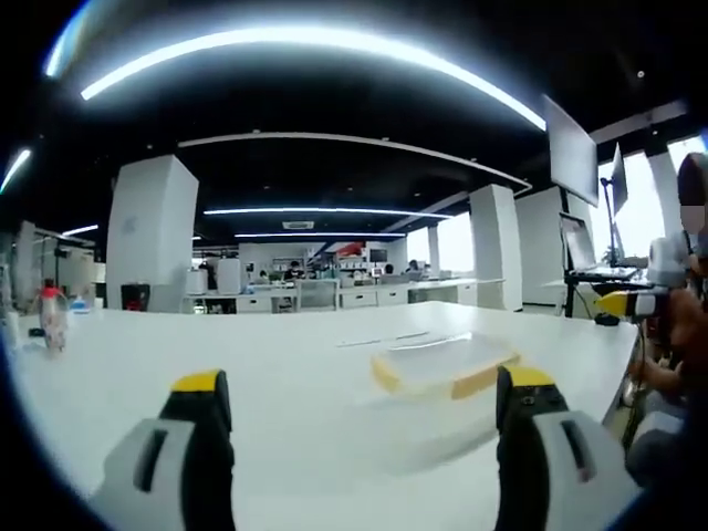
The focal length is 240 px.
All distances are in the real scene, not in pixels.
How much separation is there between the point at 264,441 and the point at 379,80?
8.327 ft

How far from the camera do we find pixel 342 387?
13.66 inches

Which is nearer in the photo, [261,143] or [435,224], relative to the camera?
[261,143]

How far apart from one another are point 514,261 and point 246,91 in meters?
4.784

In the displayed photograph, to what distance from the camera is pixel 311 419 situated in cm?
24.9

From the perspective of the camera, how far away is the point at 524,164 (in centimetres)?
308.5

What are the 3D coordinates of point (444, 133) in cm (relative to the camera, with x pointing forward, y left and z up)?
(261.1, -114.8, 175.3)

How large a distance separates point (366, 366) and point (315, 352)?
0.154 meters

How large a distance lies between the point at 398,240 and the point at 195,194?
4598 millimetres

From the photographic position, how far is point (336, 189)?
13.982ft

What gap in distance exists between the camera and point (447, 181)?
13.365 feet

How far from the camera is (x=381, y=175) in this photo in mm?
3809

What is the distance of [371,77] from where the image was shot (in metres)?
1.703

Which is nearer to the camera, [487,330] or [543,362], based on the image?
[543,362]

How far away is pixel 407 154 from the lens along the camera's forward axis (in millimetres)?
3159

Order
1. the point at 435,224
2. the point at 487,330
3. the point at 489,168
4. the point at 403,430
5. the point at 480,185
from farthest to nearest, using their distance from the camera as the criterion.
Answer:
the point at 435,224
the point at 480,185
the point at 489,168
the point at 487,330
the point at 403,430

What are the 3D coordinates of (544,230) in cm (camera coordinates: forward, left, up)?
(373.5, -396.3, 71.4)

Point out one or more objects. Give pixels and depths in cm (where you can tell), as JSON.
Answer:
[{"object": "monitor", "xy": [566, 157]}, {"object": "stand", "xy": [570, 294]}, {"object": "red cap", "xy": [49, 294]}, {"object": "white table", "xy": [277, 376], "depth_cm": 38.3}]
